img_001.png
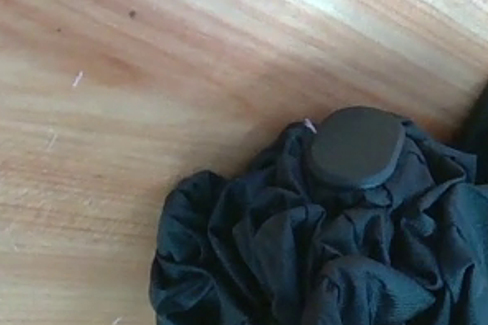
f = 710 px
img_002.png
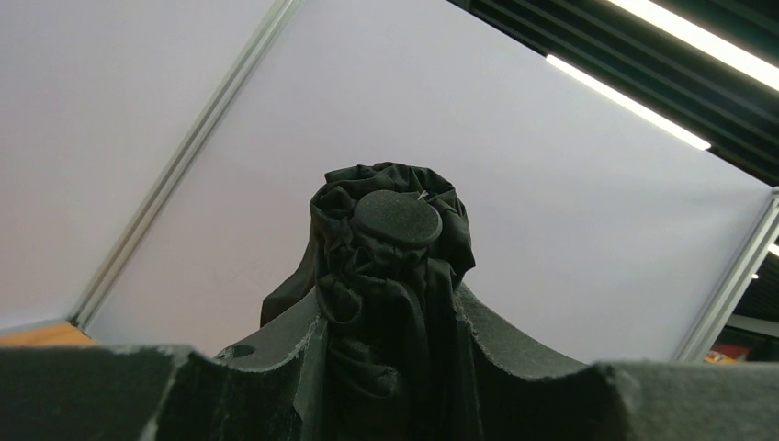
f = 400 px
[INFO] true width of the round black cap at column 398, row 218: 2.4 centimeters
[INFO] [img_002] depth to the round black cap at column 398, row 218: 10.8 centimeters
